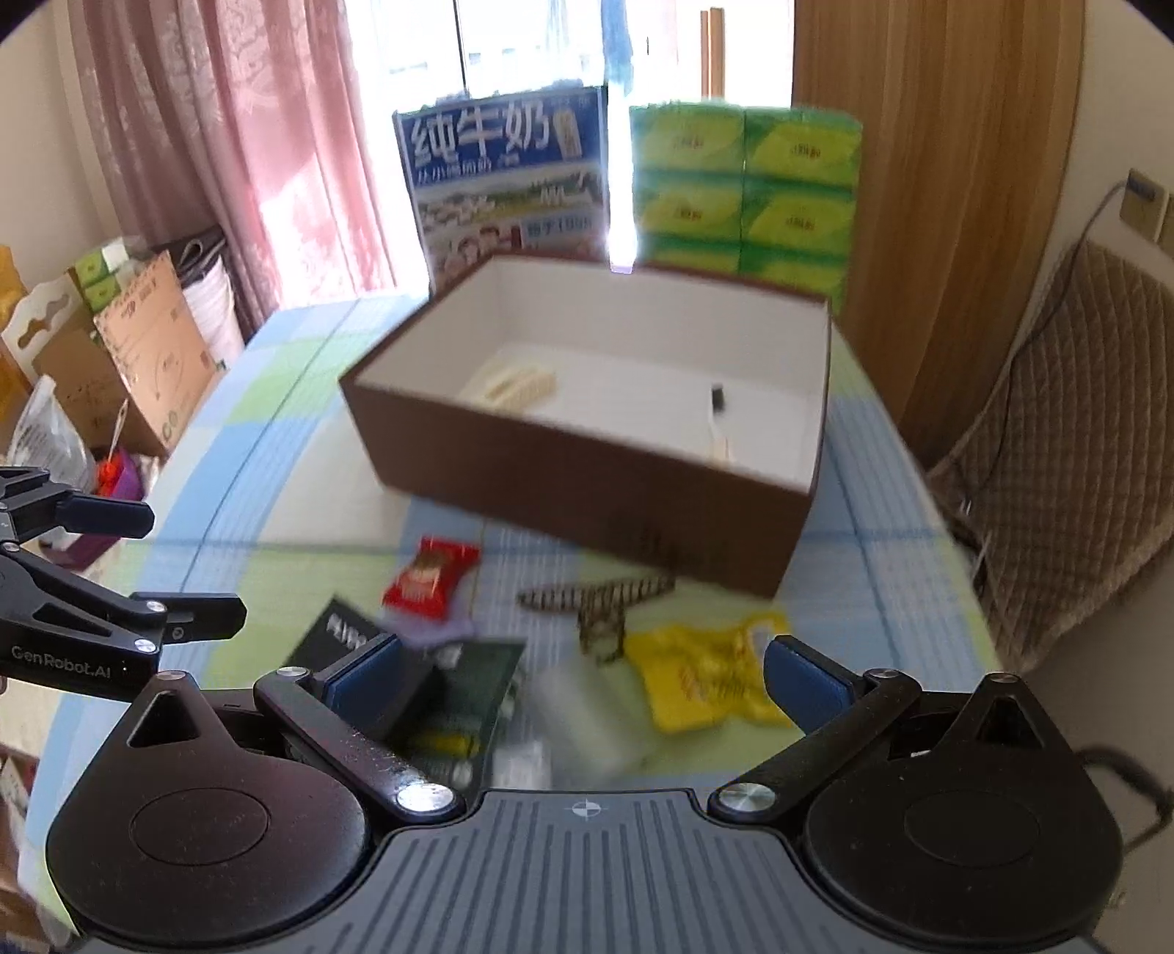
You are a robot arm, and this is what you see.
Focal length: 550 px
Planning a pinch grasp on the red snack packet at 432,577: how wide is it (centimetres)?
About 4.0 centimetres.
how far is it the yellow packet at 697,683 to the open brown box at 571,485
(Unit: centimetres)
Around 15.0 centimetres.
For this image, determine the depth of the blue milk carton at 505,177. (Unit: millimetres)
Roughly 515 millimetres from the viewpoint.
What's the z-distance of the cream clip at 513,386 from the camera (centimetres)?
About 50.7 centimetres.
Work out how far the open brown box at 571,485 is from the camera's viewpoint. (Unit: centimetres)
The camera is 36.0 centimetres from the open brown box at 571,485.
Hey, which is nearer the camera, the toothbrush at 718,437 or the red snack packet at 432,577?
The red snack packet is nearer the lens.
